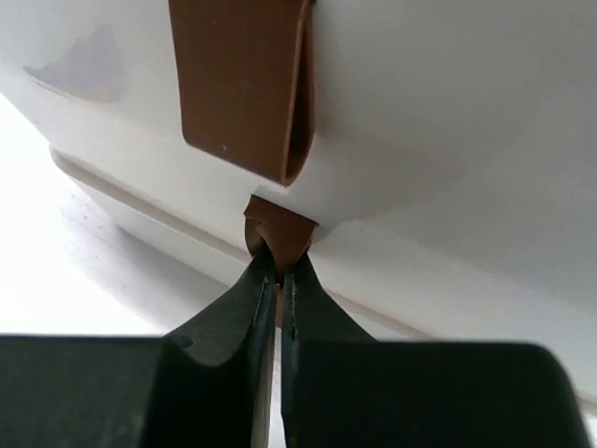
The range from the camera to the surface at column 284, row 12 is 6 cm.
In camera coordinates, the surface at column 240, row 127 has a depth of 8 cm.
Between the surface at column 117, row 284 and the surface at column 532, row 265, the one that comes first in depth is the surface at column 532, row 265.
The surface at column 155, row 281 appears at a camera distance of 26 cm.
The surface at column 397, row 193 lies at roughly 9 cm from the camera.
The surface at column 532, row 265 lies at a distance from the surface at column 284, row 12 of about 7 cm.
